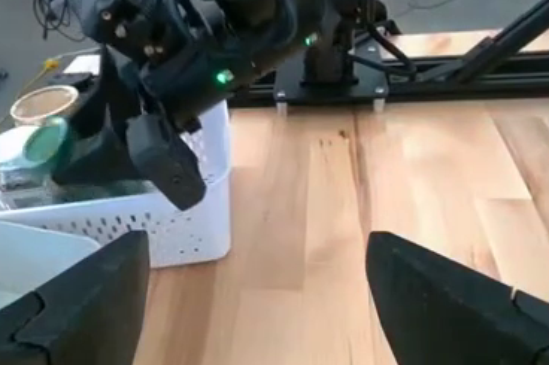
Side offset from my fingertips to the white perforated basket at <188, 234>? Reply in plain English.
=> To line the gripper up with the white perforated basket at <188, 234>, it needs to move 3.2 cm to the left.
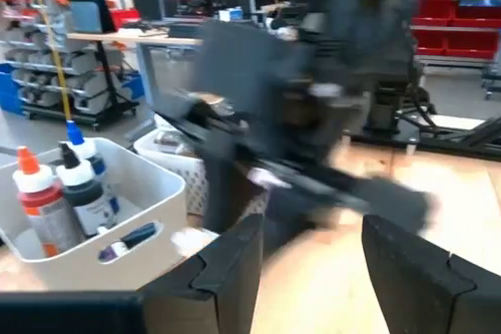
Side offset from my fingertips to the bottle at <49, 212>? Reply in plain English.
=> To line the gripper up with the bottle at <49, 212>, it needs to move 23.7 cm to the left.
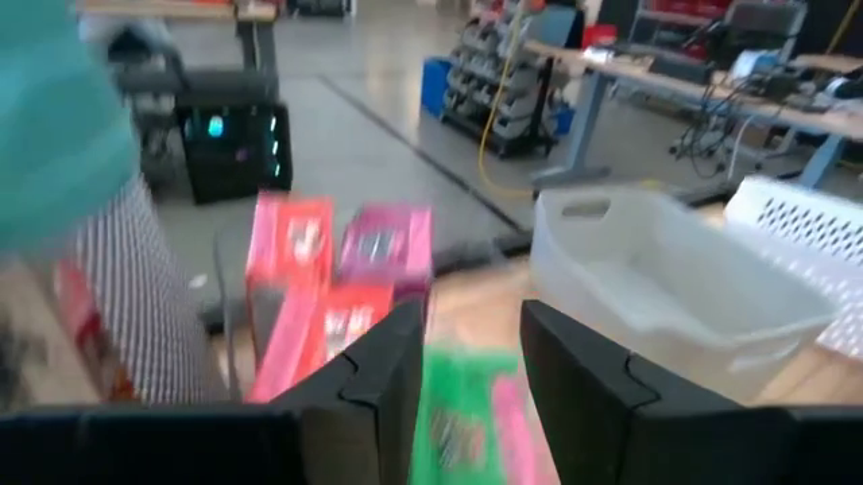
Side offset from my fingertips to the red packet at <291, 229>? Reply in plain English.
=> To line the gripper up with the red packet at <291, 229>, it needs to move 8.3 cm to the left.
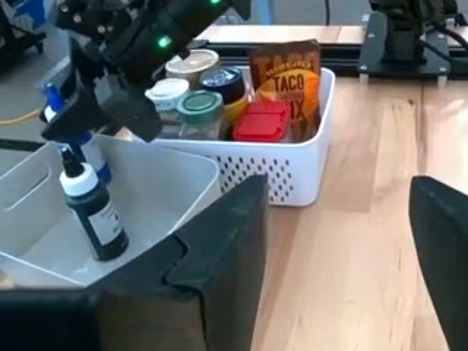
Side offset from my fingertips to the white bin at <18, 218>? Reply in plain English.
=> To line the gripper up with the white bin at <18, 218>, it needs to move 27.3 cm to the left.
